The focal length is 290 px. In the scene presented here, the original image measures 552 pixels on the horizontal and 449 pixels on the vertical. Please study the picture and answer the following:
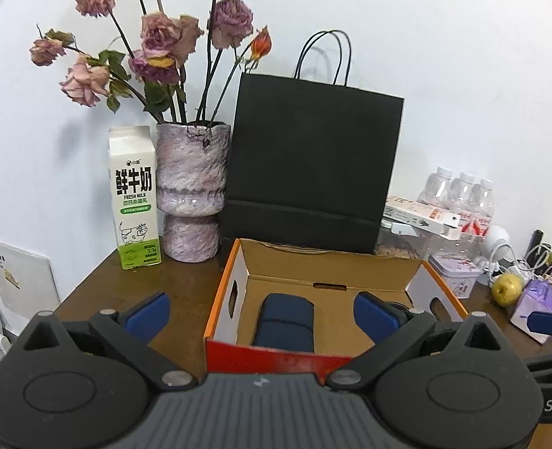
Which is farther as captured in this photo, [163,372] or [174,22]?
[174,22]

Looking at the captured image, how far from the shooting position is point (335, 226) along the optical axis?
17.99 inches

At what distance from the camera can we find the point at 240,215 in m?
0.46

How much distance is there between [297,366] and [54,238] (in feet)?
2.48

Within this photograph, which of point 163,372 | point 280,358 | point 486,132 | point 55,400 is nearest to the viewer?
point 55,400

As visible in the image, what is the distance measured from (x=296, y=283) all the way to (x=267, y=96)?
304 mm

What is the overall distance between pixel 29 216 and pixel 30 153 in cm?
19.4

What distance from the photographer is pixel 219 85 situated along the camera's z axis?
0.49 metres

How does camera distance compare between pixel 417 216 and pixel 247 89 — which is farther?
pixel 417 216

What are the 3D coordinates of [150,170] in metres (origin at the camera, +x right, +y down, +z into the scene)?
(-0.194, -0.084, 0.412)

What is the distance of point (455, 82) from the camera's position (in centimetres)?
45.5

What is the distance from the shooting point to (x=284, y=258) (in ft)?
1.52

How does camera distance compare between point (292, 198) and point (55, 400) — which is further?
point (292, 198)

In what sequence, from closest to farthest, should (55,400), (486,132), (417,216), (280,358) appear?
(55,400) < (280,358) < (417,216) < (486,132)

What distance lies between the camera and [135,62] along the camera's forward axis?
0.956ft

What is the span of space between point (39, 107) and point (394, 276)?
89.4cm

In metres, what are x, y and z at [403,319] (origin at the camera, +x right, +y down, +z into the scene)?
(0.050, 0.036, 0.099)

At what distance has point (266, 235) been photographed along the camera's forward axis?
46.8 centimetres

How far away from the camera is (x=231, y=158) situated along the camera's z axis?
0.43 metres

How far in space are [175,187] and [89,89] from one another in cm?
20.3

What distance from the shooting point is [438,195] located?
523 mm

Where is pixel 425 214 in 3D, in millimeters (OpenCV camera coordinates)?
(257, -17, 446)

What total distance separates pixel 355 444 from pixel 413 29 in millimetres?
626
